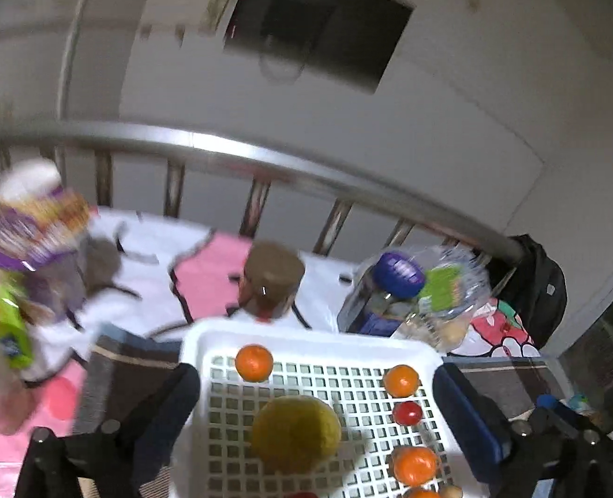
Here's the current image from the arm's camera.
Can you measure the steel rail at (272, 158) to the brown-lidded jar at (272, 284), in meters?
About 0.208 m.
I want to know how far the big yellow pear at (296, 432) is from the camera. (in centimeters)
About 16.8 cm.
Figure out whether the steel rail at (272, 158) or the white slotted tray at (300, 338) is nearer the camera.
The white slotted tray.
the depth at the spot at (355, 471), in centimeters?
About 20.8 cm.
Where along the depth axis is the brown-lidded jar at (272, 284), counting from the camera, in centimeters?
About 31.4 cm.
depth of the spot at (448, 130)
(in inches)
About 55.3 in.
